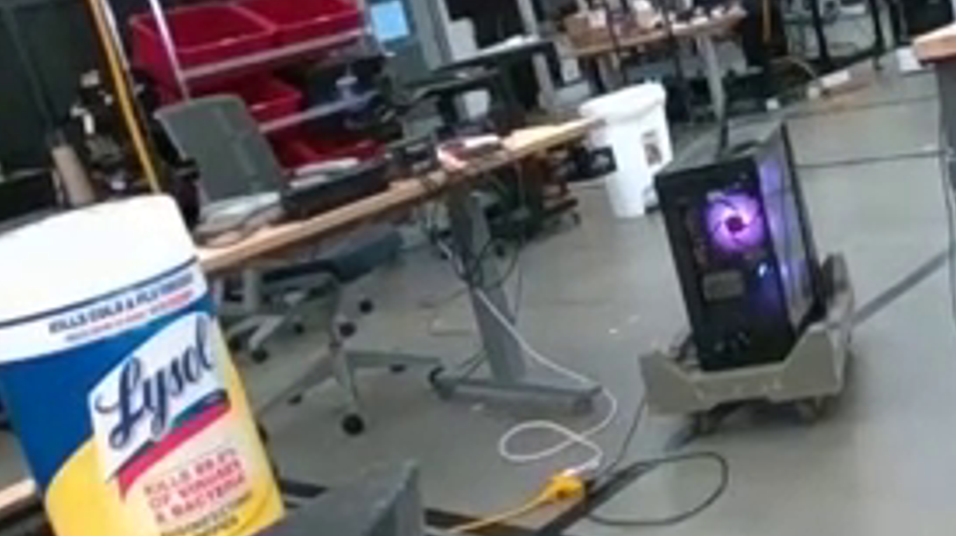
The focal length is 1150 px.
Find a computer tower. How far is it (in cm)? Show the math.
Position in the image: (733, 208)
Opposite edges: (720, 154), (768, 362)
Size in the image = √((768 - 720)² + (362 - 154)²) = 213 px
True size ≈ 48.6 cm
Depth = focal length · true size / size in the image = 1150 · 48.6 / 213 = 262.4 cm
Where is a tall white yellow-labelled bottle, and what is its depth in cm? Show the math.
Position in the image: (78, 285)
Opposite edges: (18, 438), (228, 359)
Size in the image = √((228 - 18)² + (438 - 359)²) = 224 px
True size ≈ 9.8 cm
Depth = focal length · true size / size in the image = 1150 · 9.8 / 224 = 50.3 cm
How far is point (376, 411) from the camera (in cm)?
344.0
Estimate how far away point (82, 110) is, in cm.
424.3
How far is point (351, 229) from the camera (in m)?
2.52
